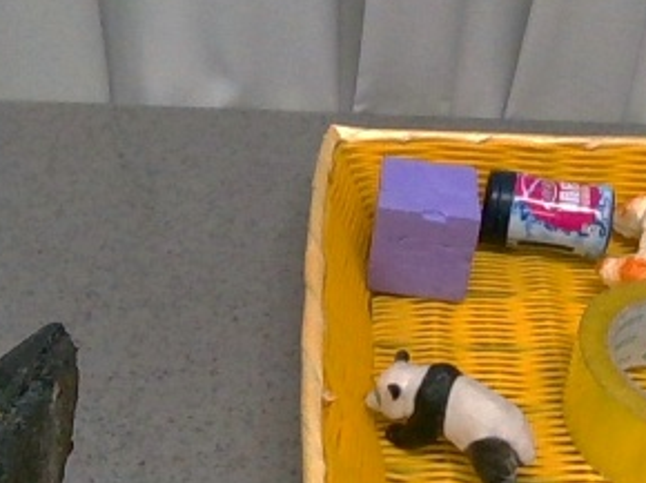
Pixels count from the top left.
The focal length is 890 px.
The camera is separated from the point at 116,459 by 43.7 centimeters.
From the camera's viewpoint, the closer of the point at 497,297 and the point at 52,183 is the point at 497,297.
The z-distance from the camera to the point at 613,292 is 46.5 centimeters.
